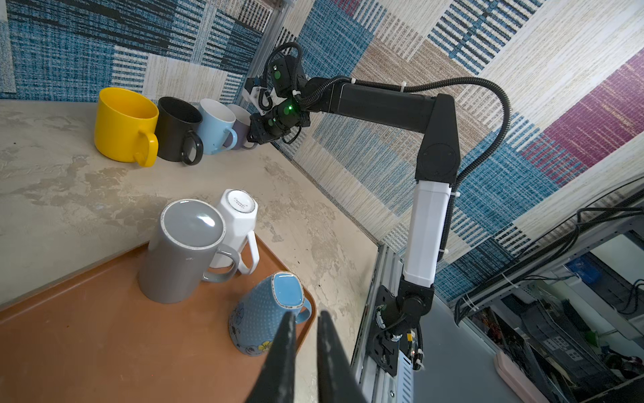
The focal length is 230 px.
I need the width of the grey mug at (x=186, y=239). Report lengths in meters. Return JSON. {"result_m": 0.107}
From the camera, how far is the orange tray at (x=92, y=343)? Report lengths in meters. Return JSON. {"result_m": 0.243}
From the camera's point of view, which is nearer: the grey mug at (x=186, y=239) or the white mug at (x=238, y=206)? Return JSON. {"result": "grey mug"}
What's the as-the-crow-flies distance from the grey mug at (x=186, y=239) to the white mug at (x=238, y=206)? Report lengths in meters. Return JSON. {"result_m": 0.099}
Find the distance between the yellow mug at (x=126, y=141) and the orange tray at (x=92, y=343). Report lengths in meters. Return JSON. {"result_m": 0.284}
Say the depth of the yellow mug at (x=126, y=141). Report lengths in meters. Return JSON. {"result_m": 0.384}
